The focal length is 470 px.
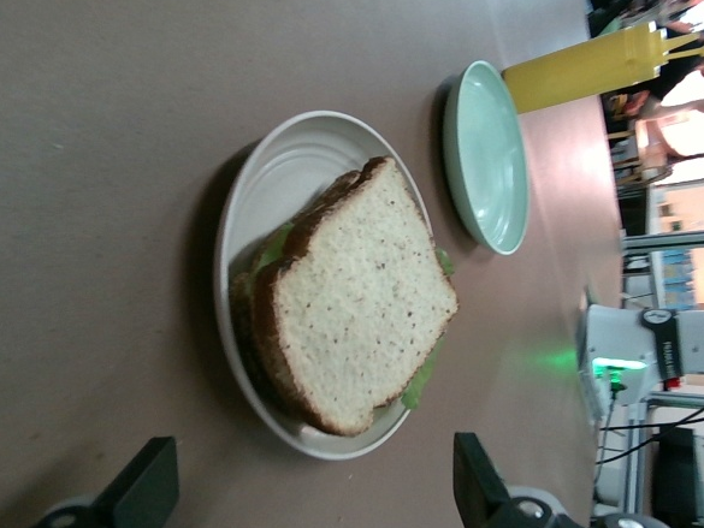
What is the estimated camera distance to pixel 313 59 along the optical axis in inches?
12.17

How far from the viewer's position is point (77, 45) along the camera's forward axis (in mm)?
188

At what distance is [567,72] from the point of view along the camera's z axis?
1.916 feet

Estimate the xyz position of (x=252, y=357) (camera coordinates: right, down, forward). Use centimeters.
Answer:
(-4.7, 4.5, 22.1)

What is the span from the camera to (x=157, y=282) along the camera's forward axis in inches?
8.16

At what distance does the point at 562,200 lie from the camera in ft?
2.829

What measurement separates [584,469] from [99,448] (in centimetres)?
87.2

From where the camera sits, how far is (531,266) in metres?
0.664

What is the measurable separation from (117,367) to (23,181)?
8.0 cm

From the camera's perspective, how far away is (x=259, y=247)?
249 mm

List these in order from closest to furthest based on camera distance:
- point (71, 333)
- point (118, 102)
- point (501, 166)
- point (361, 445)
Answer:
point (71, 333), point (118, 102), point (361, 445), point (501, 166)

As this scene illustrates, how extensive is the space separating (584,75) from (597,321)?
502mm

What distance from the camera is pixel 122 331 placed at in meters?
0.192

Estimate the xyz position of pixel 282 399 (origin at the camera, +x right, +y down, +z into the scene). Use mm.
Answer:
(-35, 69, 235)

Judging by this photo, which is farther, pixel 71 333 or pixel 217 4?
pixel 217 4

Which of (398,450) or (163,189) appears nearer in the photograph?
(163,189)

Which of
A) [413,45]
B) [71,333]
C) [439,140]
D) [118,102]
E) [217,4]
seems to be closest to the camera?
[71,333]

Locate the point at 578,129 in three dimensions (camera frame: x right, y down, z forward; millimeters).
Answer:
(505, -301, 1043)

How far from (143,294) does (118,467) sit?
0.071 m

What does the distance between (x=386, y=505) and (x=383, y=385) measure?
0.130 meters

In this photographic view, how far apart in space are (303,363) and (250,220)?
0.082m

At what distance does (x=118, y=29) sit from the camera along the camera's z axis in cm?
20.3

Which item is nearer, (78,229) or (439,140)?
(78,229)
